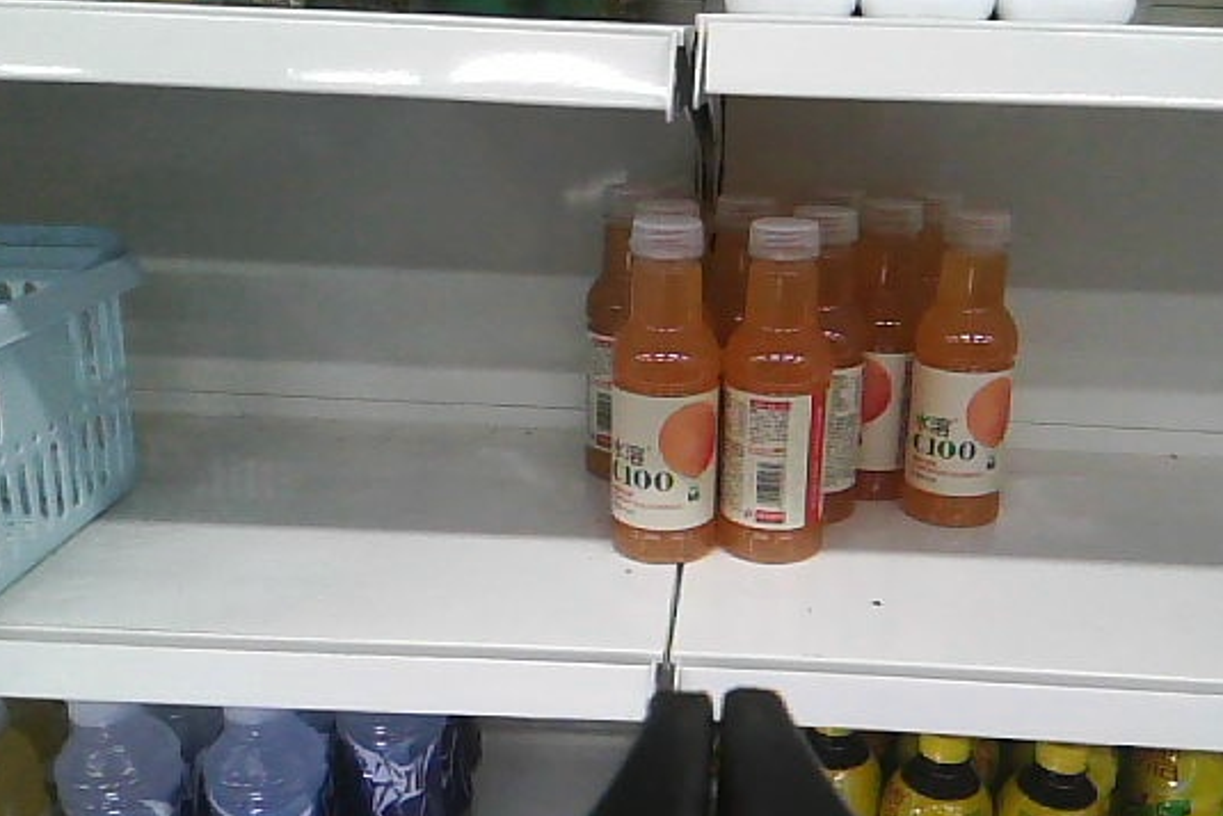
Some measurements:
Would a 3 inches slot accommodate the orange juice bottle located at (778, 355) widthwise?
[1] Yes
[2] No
1

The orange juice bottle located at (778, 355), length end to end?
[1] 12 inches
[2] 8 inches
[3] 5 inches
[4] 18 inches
2

